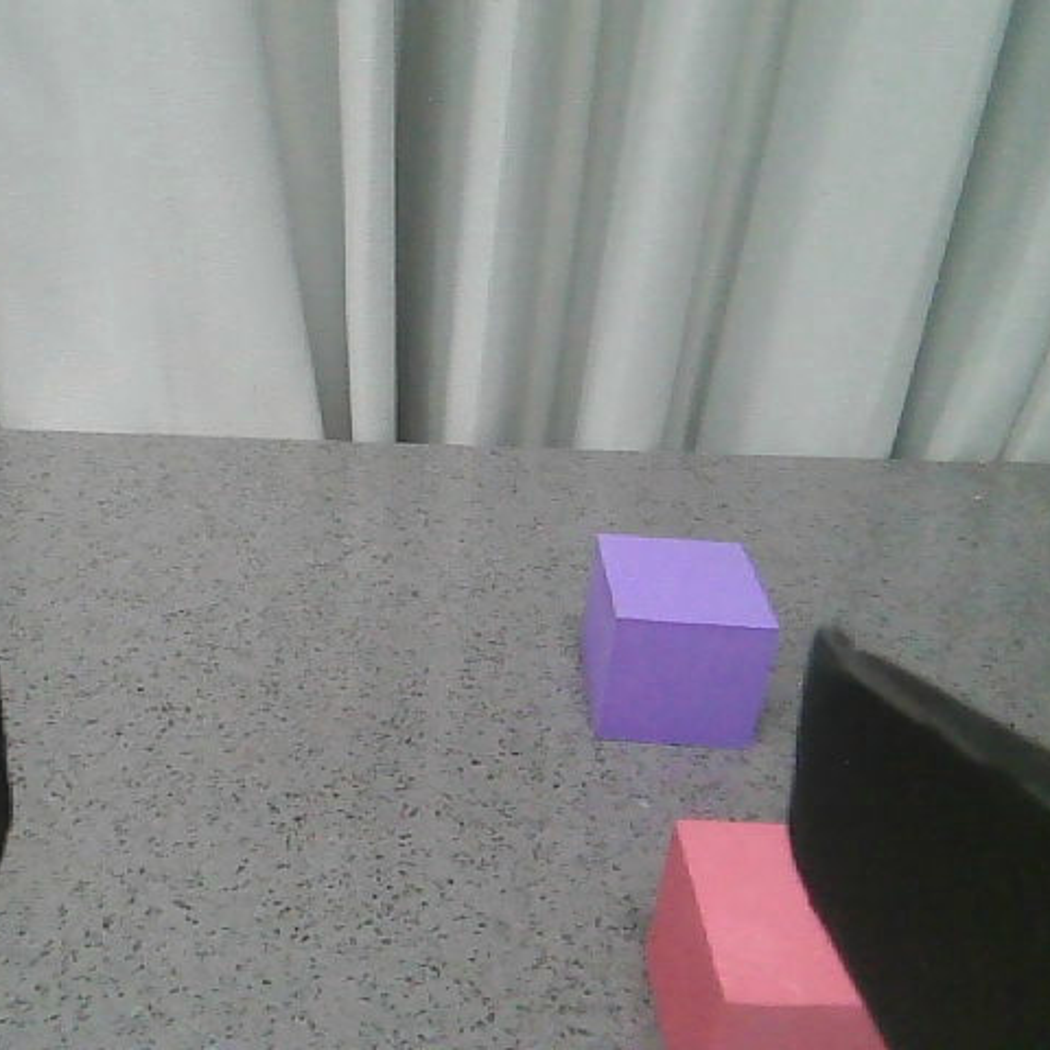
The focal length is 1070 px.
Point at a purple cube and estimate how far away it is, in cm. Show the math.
Pixel: (679, 617)
Edge pixels: (672, 743), (686, 540)
Span in the image = √((686 - 672)² + (743 - 540)²) = 203 px
Real span ≈ 8.2 cm
Distance from the camera = focal length × real span / span in the image = 1070 × 8.2 / 203 = 43.2 cm
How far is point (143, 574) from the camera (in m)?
0.515
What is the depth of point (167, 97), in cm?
56.1
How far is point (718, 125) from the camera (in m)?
0.580
